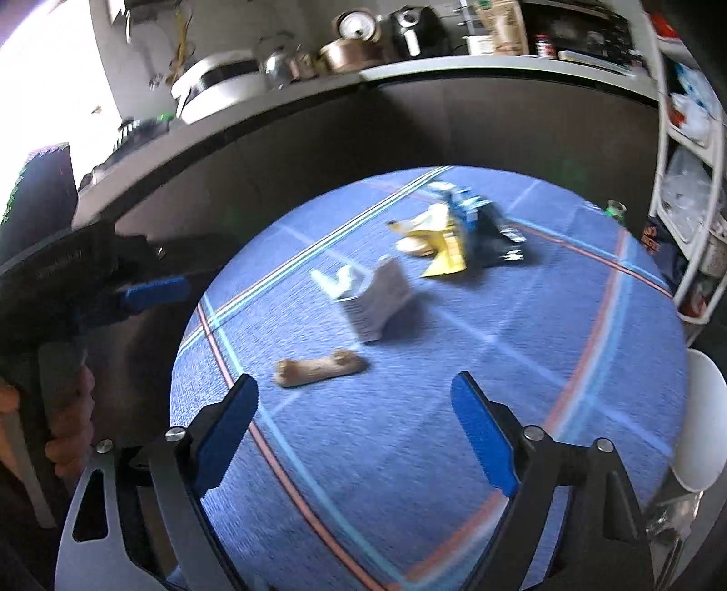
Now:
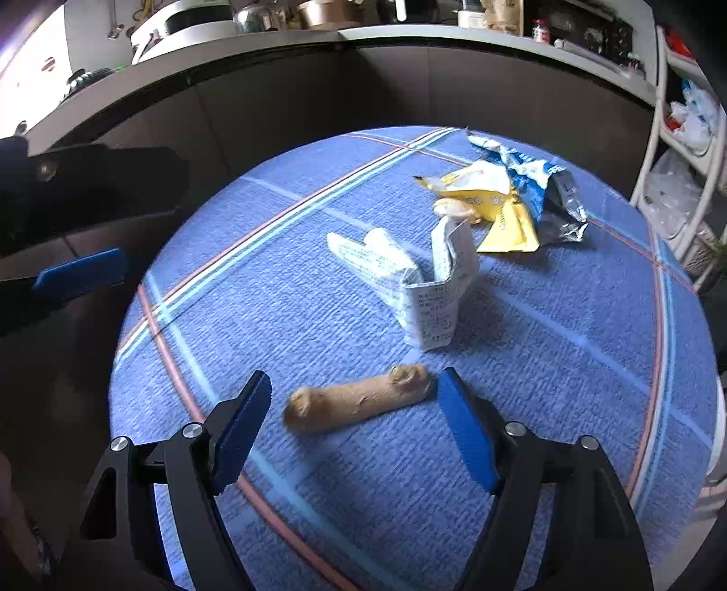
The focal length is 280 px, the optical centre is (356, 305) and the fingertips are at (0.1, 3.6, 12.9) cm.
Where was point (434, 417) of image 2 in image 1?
[359, 382]
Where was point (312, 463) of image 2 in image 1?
[284, 404]
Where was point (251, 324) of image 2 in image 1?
[268, 327]
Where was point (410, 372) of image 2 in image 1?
[344, 353]
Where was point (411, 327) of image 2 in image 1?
[349, 326]
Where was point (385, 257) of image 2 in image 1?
[342, 283]
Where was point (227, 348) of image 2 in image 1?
[252, 341]
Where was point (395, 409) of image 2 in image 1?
[336, 376]
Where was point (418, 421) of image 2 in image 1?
[347, 384]
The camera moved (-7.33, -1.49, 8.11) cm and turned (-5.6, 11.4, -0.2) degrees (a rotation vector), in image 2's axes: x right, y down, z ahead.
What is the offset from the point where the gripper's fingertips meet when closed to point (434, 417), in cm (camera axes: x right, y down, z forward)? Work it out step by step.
Match in image 1: (359, 382)
Lens distortion: small
Without the rotation = (359, 382) rotated by (5.6, -11.4, 0.2) degrees = (303, 354)
Parallax in x = 303 - 434 = -131 px
Pixels from centre = 303 - 356 = -53 px
Depth = (focal length · move right - pixels from centre · move ahead) / parallax = (280 · (-7.33) - (-53) · 8.11) / (-131) = (-2052.4 - (-429.83)) / (-131) = -1622.57 / (-131) = 12.4 cm
Right of the camera ≈ 3.8 cm
Down from the camera ≈ 5.4 cm
From the fingertips = (right, down, depth) - fingertips = (3.8, 5.4, 12.4) - (0.1, 3.6, 12.9) = (3.7, 1.8, -0.5) cm
Between the fingers? maybe
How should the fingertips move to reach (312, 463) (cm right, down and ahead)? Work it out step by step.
Match in image 1: (284, 404)
Lens distortion: large, but it has little effect on this depth
Without the rotation = (284, 404) rotated by (5.6, -11.4, 0.2) degrees = (223, 380)
Parallax in x = 223 - 312 = -89 px
Pixels from centre = 223 - 356 = -133 px
Depth = (focal length · move right - pixels from centre · move ahead) / parallax = (280 · (-7.33) - (-133) · 8.11) / (-89) = (-2052.4 - (-1078.63)) / (-89) = -973.77 / (-89) = 10.9 cm
Right of the camera ≈ -2.0 cm
Down from the camera ≈ 7.0 cm
From the fingertips = (right, down, depth) - fingertips = (-2.0, 7.0, 10.9) - (0.1, 3.6, 12.9) = (-2.1, 3.4, -2.0) cm
Between the fingers? no
